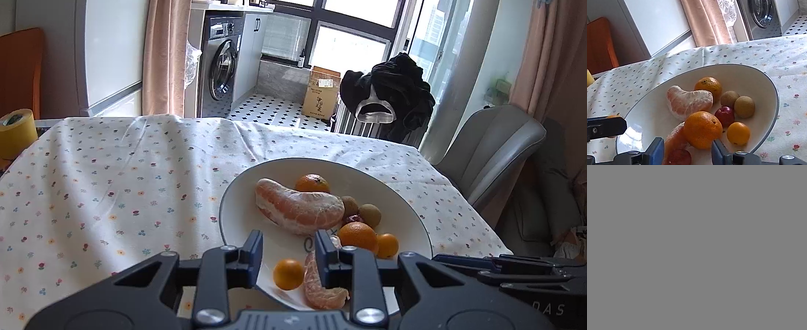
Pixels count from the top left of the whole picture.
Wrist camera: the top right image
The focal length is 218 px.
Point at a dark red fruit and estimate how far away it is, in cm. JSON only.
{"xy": [680, 160], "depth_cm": 21.9}
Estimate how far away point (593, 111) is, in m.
0.431
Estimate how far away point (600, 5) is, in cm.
111.3
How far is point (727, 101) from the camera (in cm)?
26.9
